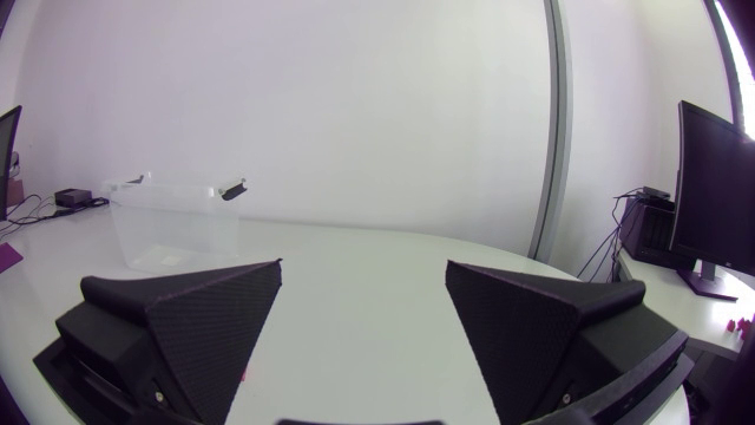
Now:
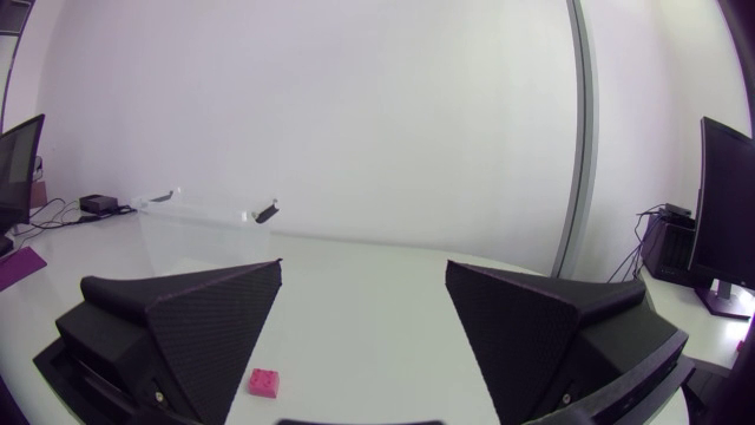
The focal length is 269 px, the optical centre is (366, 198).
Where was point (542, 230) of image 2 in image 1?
[516, 213]
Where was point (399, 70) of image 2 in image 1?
[370, 53]
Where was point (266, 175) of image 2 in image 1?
[236, 161]
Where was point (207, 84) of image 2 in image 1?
[179, 71]
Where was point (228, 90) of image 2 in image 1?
[199, 76]
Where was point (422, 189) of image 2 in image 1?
[394, 172]
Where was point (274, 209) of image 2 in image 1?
[242, 188]
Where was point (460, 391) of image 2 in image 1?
[440, 370]
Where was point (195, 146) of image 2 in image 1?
[166, 135]
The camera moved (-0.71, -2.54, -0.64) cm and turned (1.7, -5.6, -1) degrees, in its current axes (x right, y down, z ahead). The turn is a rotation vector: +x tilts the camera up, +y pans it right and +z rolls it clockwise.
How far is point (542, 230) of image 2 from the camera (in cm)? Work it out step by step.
Same point in image 1: (516, 213)
Lens distortion: too large to triangulate
Depth by eye ~ 81.3 cm
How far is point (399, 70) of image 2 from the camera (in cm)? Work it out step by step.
Same point in image 1: (370, 53)
Lens distortion: too large to triangulate
Depth by eye ~ 73.4 cm
